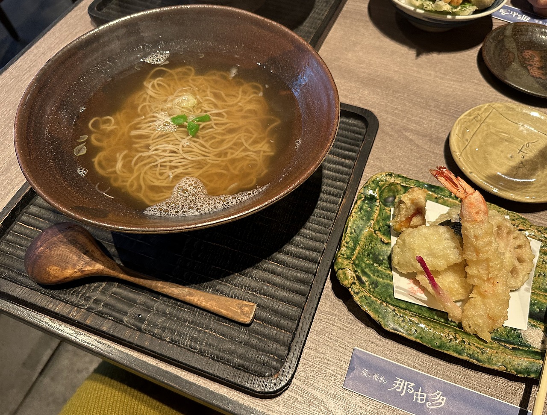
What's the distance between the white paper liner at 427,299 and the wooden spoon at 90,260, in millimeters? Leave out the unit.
249
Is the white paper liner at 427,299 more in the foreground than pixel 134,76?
yes
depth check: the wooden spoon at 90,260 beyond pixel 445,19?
no
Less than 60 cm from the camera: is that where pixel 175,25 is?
yes
